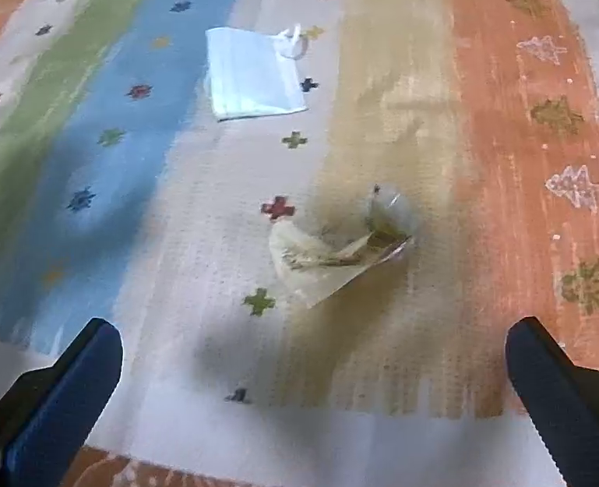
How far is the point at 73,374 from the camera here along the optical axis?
9.3 centimetres

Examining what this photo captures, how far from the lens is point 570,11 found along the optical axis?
355 mm

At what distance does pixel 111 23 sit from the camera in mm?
435

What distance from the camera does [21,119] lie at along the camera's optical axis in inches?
14.96

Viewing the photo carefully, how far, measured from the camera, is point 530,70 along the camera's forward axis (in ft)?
1.064

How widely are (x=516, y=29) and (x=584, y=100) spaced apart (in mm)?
92

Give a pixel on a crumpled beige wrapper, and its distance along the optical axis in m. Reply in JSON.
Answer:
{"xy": [336, 248], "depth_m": 0.243}

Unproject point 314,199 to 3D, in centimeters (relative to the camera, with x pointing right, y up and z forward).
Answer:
(0.9, 2.7, 29.2)

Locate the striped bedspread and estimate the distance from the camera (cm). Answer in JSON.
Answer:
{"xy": [589, 72], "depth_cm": 31.6}

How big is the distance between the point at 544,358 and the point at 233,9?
413 millimetres

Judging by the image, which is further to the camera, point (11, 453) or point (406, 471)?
point (406, 471)

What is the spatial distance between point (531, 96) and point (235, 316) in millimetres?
259

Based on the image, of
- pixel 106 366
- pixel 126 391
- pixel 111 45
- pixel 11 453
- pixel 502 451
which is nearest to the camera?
pixel 11 453

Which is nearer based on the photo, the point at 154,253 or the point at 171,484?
the point at 171,484

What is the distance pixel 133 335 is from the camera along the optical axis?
0.259m

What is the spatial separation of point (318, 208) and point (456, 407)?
0.460 feet

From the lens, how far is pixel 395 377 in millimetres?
224

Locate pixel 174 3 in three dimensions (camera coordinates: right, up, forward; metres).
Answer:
(-0.130, 0.241, 0.433)

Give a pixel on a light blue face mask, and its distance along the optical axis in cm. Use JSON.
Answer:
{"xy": [253, 75], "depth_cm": 33.7}

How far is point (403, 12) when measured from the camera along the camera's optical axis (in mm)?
372
